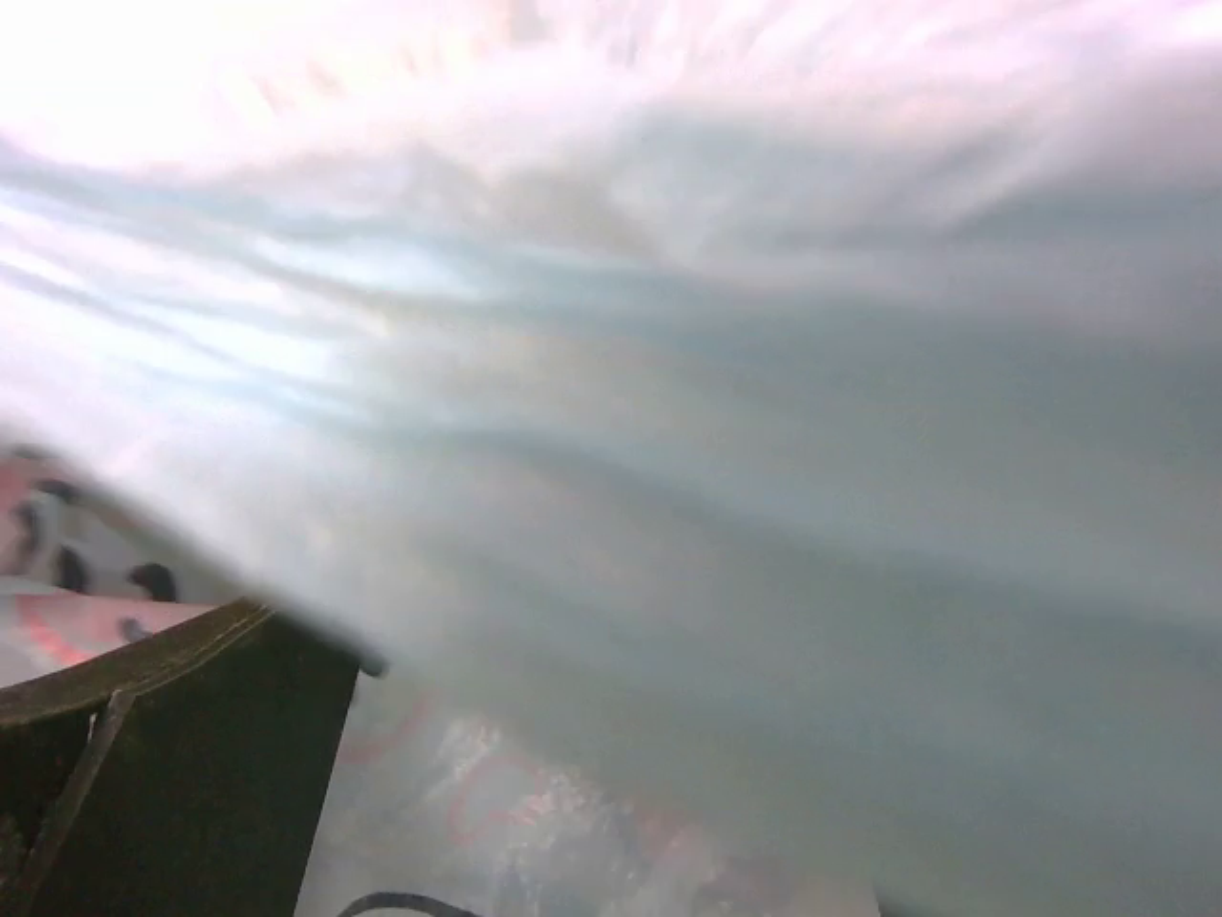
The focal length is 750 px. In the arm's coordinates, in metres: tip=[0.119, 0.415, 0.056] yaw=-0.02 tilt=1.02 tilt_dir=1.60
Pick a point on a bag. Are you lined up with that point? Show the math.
Bag: at (732, 405)
Going straight down, the gripper lands at: (601, 563)
Offset right in the image ≈ 0.031 m
Offset up in the image ≈ 0.036 m
Image right, in the arm's axes = (cos(yaw), sin(yaw)) = (cos(-0.02), sin(-0.02)) = (1.000, -0.020)
Image up, in the arm's axes = (-sin(yaw), cos(yaw)) = (0.020, 1.000)
Move = offset right × image right + offset up × image up = 0.031 × (1.000, -0.020) + 0.036 × (0.020, 1.000) = (0.032, 0.035) m
New position = tip + move = (0.119, 0.415) + (0.032, 0.035) = (0.151, 0.450) m
Distance to move = √(0.032² + 0.035²) = 0.047 m
Lined up (within 0.02 m)? 0.047 ≥ 0.02, so no
